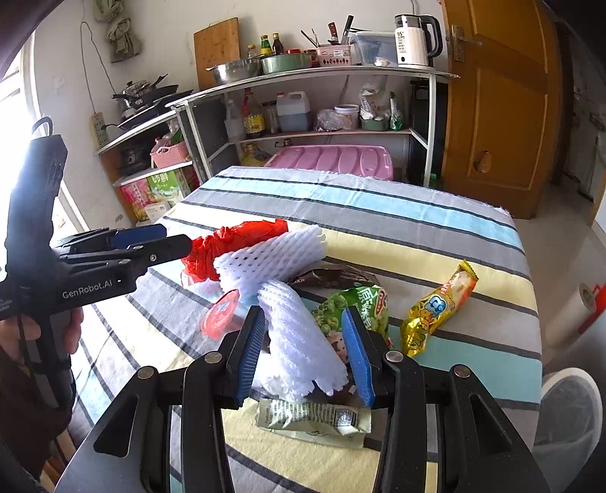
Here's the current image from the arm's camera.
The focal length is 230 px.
The distance from the camera to the spot at pixel <397, 146> comes out to 43.8in.
Along the optical axis, the spot at pixel <126, 193> is offset behind the spot at pixel <236, 63> by 14.8in.
The spot at pixel <188, 413> and the spot at pixel <253, 272> are 6.5in apart.
The photo places the spot at pixel <277, 437> at a depth of 5.0in.
The z-distance from the camera to the spot at pixel <253, 272> is 8.3in.
The spot at pixel <188, 413> lies at roughly 1.9in from the camera.
The distance from the camera to the spot at pixel <439, 280> comes out to 8.1in.
